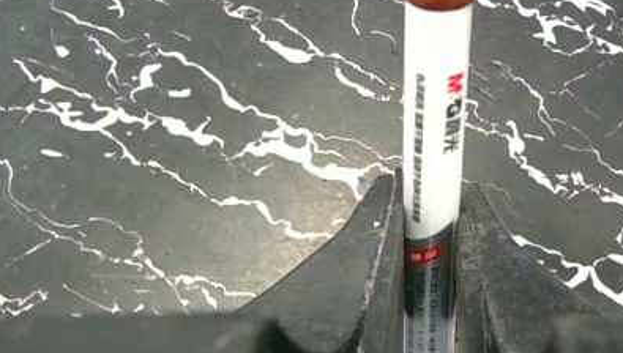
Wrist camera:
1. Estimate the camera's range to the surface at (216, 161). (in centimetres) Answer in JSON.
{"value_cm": 37.3}
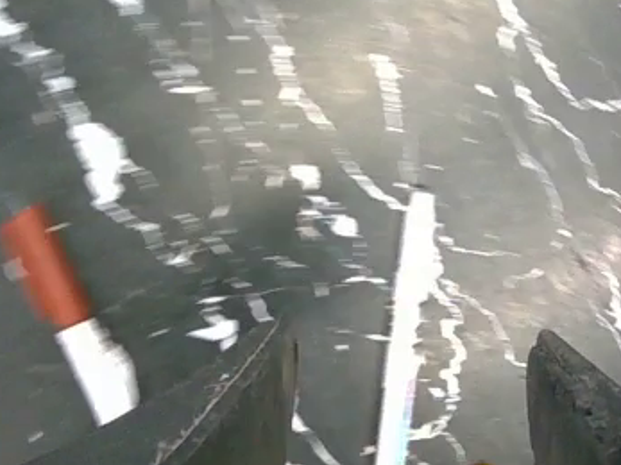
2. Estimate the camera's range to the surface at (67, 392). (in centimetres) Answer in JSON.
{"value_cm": 27.8}
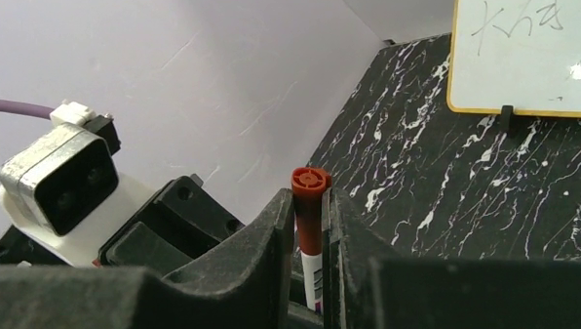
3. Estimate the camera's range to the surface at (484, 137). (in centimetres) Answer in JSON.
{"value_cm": 52.8}
